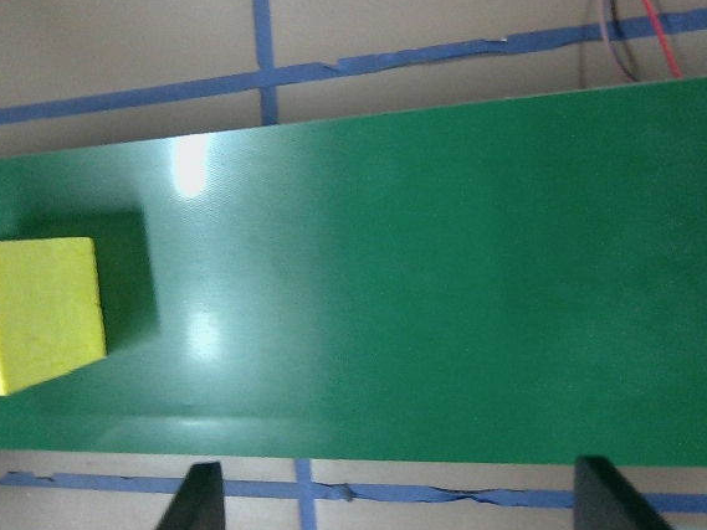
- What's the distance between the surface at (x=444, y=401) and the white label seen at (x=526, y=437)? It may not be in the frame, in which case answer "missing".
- missing
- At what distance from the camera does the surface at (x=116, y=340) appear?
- About 281 millimetres.
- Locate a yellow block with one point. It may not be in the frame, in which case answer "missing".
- (x=25, y=318)
